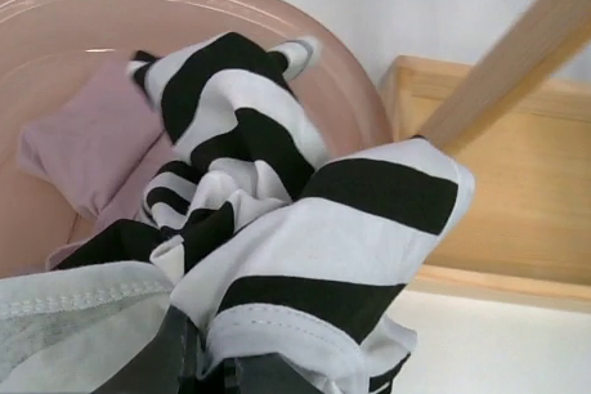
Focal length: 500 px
Side of the pink garment @ (102, 147) with respect to the end effector: left or right?
To reach the pink garment @ (102, 147), the hand has to go left.
Along the approach vector, what's the offset from the TCP to the pink garment @ (102, 147)?
Looking down the gripper's axis, the fingertips are behind the pink garment @ (102, 147) by 307 millimetres.
